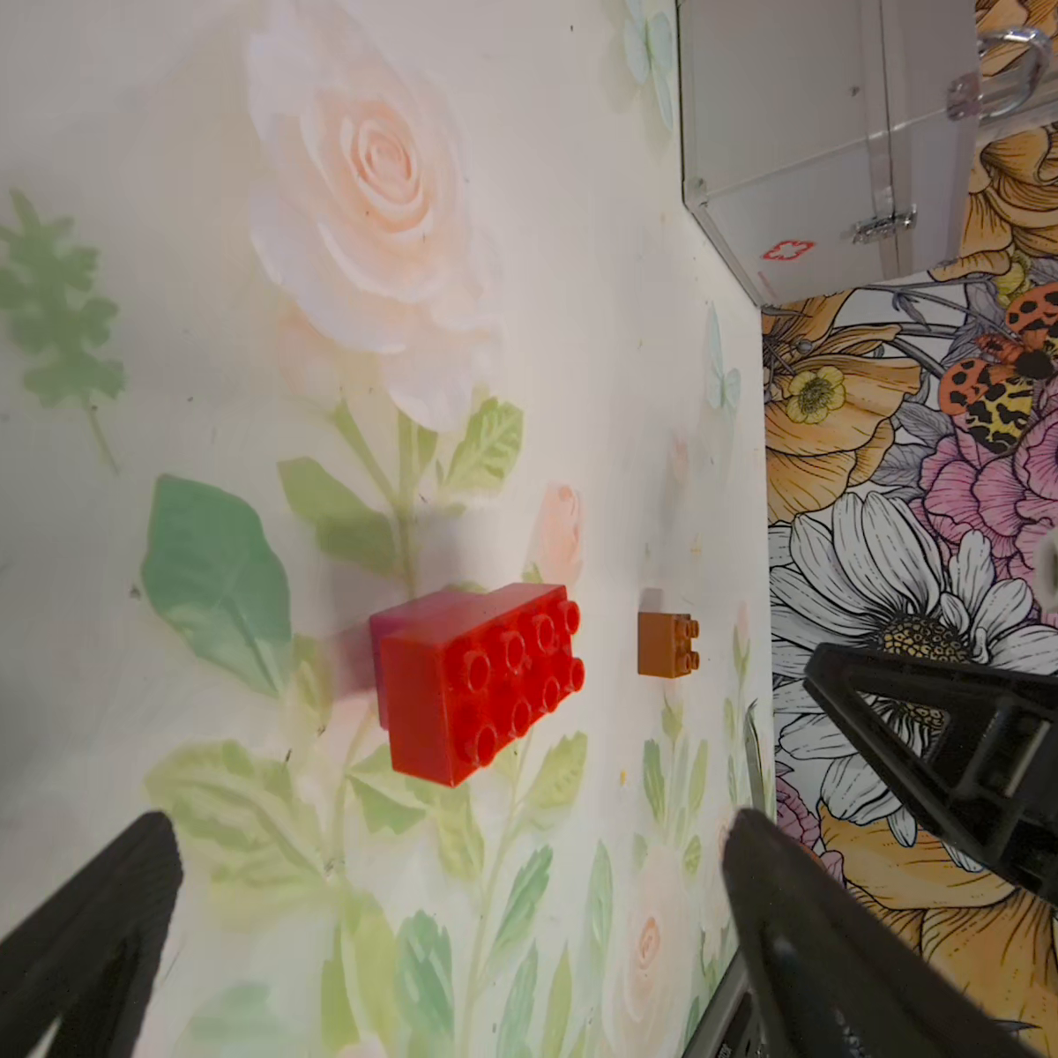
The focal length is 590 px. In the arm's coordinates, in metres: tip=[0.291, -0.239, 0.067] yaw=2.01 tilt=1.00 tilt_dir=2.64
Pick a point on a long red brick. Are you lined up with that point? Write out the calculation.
Long red brick: pixel (475, 683)
Spot straight below the gripper: (239, 759)
Gap right in the image ≈ 0.039 m
Gap up in the image ≈ 0.014 m
Image right, in the arm's axes = (cos(yaw), sin(yaw)) = (cos(2.01), sin(2.01)) = (-0.425, 0.905)
Image up, in the arm's axes = (-sin(yaw), cos(yaw)) = (-0.905, -0.425)
Move = gap right × image right + gap up × image up = 0.039 × (-0.425, 0.905) + 0.014 × (-0.905, -0.425) = (-0.029, 0.029) m
Target = tip + move = (0.291, -0.239) + (-0.029, 0.029) = (0.262, -0.210) m
Length of the move = √((-0.029)² + 0.029²) = 0.041 m
Lined up (within 0.02 m)? 0.041 ≥ 0.02, so no
